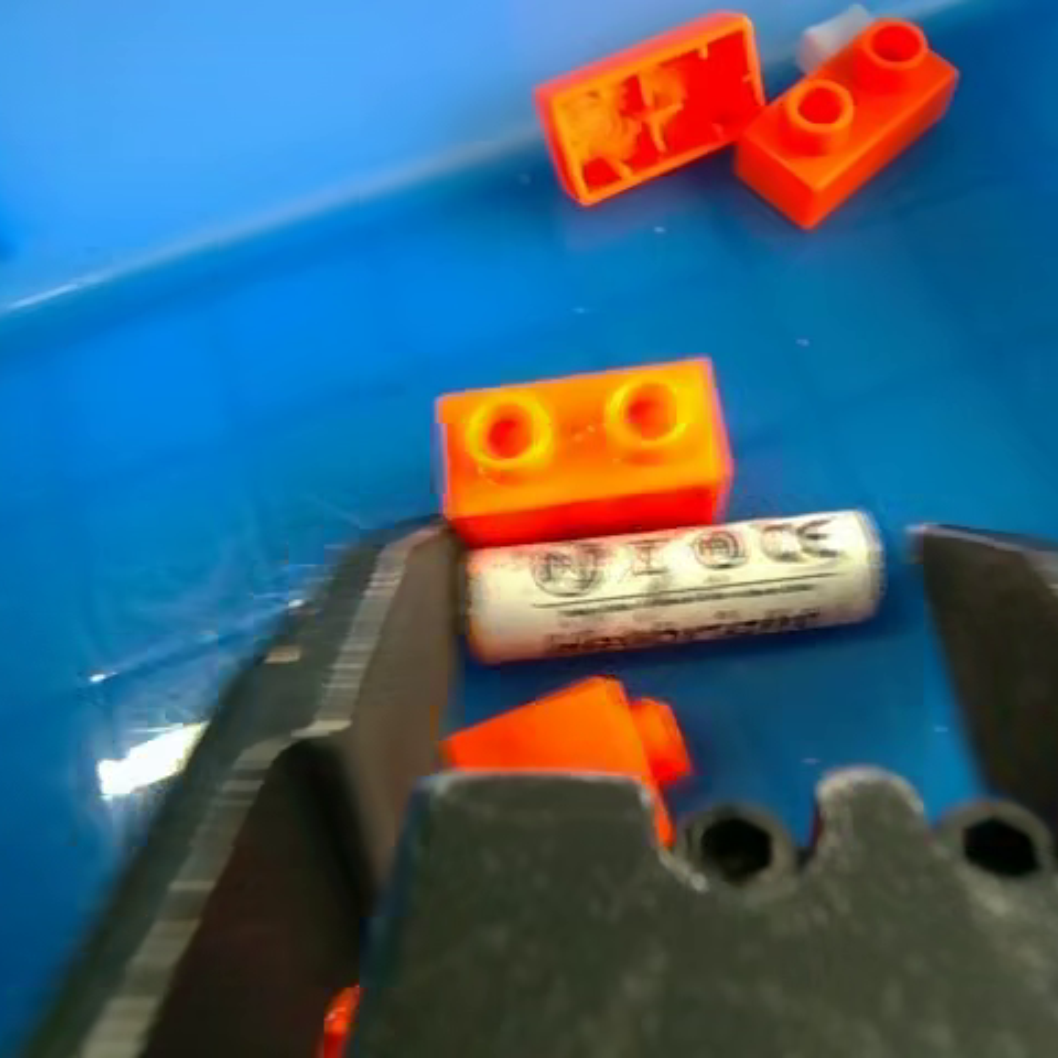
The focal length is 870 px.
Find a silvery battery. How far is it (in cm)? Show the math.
Pixel: (765, 574)
Edges: (467, 609), (881, 563)
Span in the image = sqrt((881 - 467)**2 + (609 - 563)**2) = 417 px
True span ~ 4.9 cm
Depth = focal length * true span / span in the image = 870 * 4.9 / 417 = 10.2 cm
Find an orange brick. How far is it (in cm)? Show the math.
Pixel: (600, 452)
Edges: (441, 471), (726, 438)
Span in the image = sqrt((726 - 441)**2 + (471 - 438)**2) = 287 px
True span ~ 3.3 cm
Depth = focal length * true span / span in the image = 870 * 3.3 / 287 = 10.0 cm
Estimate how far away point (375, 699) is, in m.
0.07
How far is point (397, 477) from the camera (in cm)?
11.8
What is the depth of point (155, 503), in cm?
11.7
